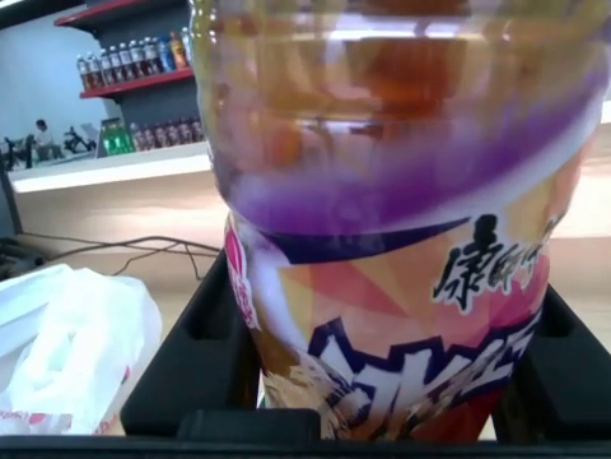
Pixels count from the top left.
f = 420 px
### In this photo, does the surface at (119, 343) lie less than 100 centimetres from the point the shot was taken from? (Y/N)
Y.

